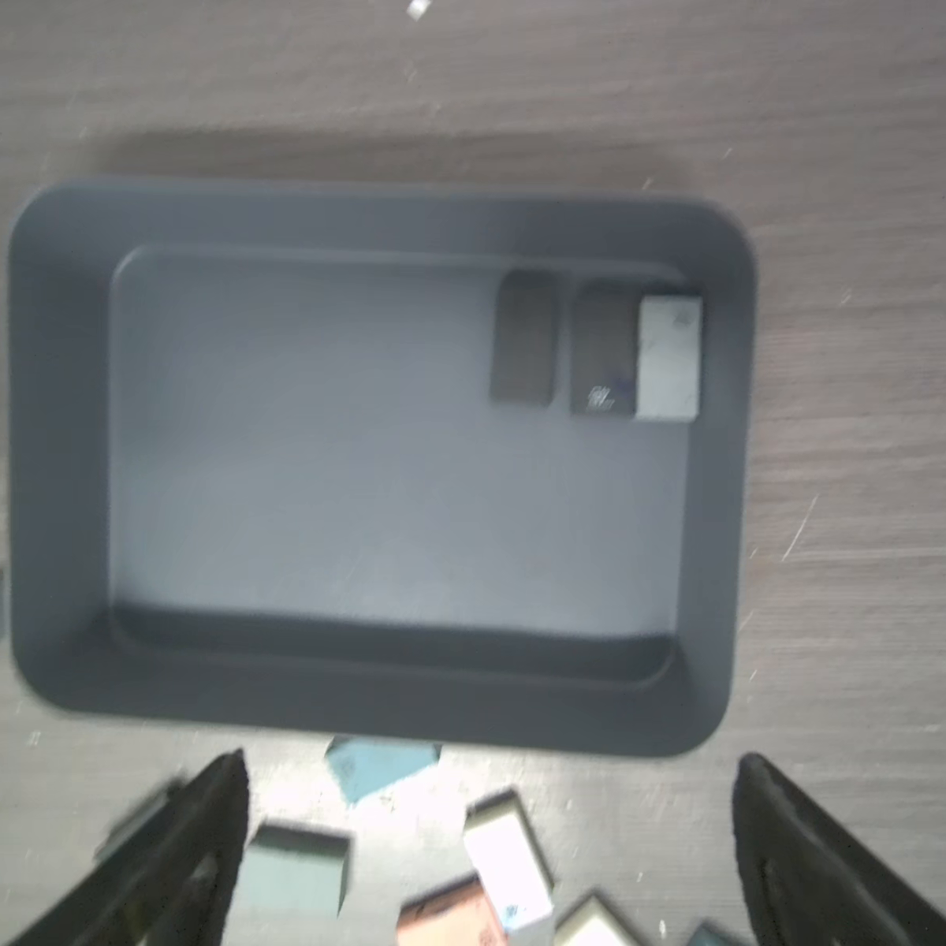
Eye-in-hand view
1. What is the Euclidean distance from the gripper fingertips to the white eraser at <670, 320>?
6.8 inches
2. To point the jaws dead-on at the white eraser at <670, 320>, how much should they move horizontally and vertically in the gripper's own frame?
2.6 inches to the right, then 1.8 inches up
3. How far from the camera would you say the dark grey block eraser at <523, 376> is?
8.8 inches
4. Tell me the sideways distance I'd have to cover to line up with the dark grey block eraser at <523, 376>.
0.3 inches to the right
